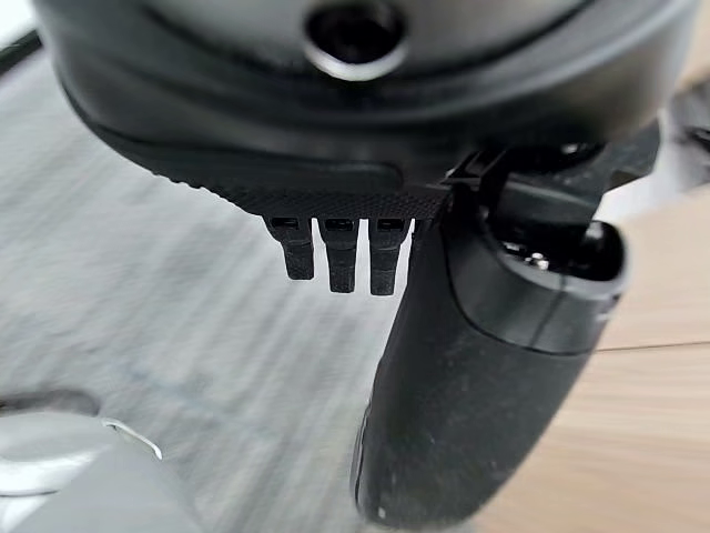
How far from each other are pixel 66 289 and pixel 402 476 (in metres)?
0.628

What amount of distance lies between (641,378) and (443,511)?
73.1 centimetres

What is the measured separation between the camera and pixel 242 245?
632 millimetres

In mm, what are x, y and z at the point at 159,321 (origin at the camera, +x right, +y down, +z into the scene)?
(-345, 68, 549)

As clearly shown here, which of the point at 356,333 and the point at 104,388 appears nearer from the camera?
the point at 104,388

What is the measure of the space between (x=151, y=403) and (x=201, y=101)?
61.2cm

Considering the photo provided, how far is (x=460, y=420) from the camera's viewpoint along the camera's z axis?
66 millimetres

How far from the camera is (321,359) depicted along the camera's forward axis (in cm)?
65.3

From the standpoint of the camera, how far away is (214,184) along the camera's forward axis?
0.214ft

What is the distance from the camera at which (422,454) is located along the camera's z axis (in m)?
0.073

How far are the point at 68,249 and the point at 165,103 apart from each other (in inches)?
25.03

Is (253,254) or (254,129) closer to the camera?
(254,129)

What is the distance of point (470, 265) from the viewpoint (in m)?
0.056

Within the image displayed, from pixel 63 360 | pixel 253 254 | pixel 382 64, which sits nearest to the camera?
pixel 382 64

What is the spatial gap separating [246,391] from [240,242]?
26.9cm

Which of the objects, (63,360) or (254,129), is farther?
(63,360)

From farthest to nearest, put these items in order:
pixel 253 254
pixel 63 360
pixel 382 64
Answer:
pixel 253 254, pixel 63 360, pixel 382 64

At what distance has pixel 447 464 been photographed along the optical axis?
0.072 metres

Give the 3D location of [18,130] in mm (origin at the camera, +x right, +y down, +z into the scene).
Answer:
(-547, -231, 510)

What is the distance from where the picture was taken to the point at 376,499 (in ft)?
0.279

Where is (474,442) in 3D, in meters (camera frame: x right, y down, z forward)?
(0.021, 0.033, 0.068)

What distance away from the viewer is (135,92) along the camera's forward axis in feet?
0.155

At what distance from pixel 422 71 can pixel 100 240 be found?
65.6 cm
